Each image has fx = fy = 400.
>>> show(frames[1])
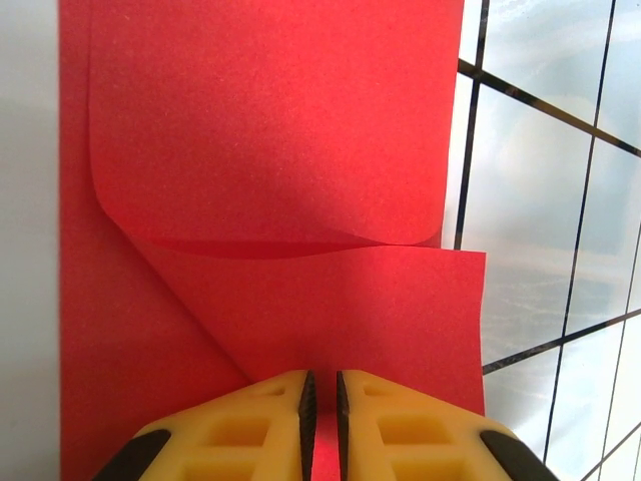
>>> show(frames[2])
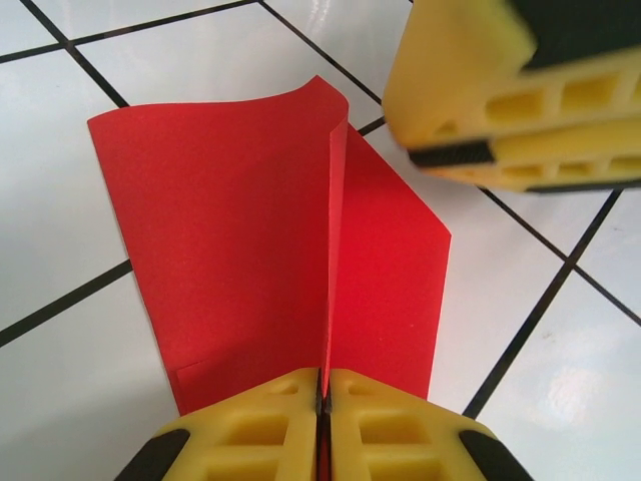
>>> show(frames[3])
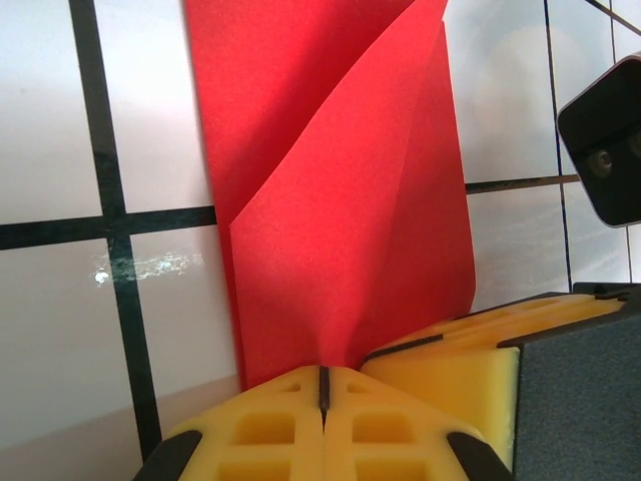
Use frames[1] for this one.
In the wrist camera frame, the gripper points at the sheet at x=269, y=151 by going up.
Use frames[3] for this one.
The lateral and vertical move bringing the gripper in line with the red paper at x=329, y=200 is 0.1 inches right and 1.5 inches up.
